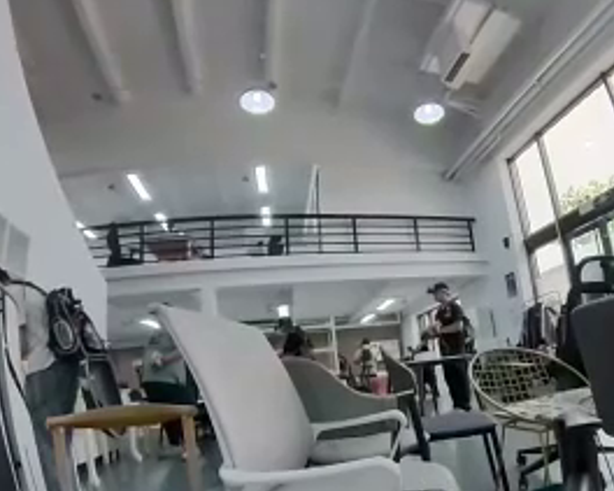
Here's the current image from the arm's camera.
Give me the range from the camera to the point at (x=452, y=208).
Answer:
Approximately 6.45 m.
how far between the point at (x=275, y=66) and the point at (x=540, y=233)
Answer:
Approximately 5.02 m.
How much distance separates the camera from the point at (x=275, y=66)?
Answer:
Approximately 5.59 m.
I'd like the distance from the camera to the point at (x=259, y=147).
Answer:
Approximately 6.20 m.
